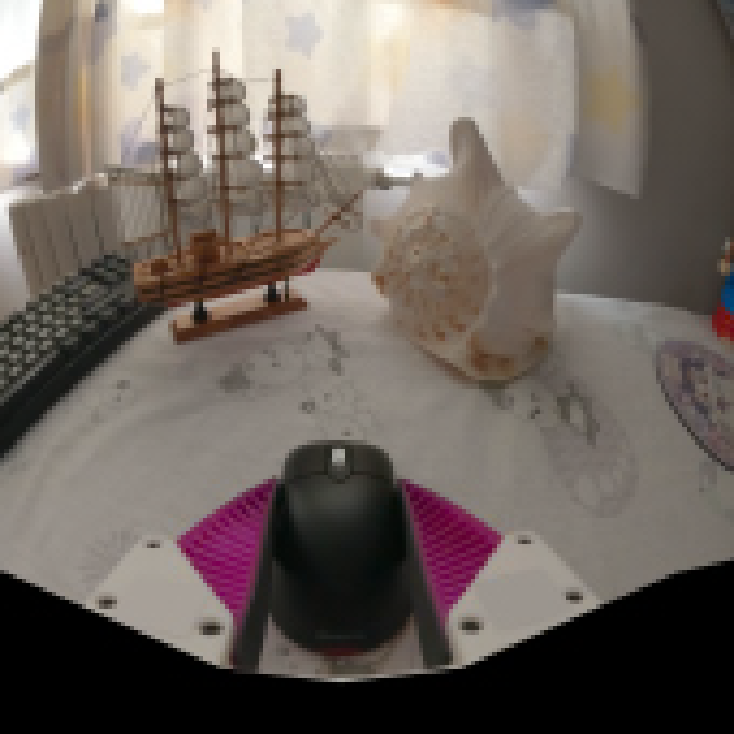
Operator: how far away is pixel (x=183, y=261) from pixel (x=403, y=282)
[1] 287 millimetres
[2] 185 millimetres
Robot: [2]
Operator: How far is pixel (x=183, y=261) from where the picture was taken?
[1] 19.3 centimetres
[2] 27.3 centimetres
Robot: [2]
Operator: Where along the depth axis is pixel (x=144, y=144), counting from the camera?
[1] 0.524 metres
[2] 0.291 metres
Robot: [1]
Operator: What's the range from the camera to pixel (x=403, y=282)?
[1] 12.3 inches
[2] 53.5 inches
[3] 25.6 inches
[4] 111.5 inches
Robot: [1]
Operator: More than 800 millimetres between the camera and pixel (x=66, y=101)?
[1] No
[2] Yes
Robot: [1]
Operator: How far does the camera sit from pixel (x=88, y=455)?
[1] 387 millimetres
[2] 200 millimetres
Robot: [2]
